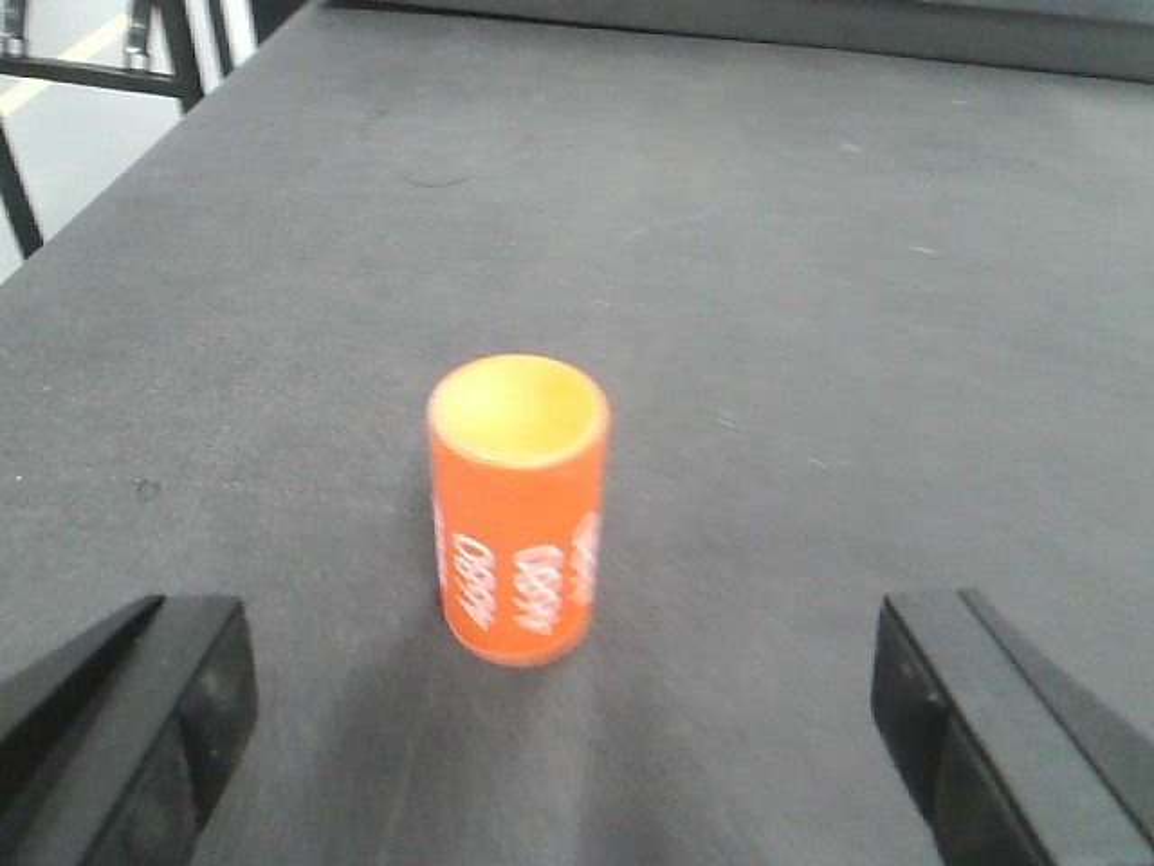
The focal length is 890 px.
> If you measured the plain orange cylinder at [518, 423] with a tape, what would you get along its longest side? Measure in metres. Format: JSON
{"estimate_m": 0.085}
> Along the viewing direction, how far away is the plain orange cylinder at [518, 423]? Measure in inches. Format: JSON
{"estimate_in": 8.1}
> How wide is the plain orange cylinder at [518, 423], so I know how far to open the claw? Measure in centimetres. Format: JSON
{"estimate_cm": 4.2}
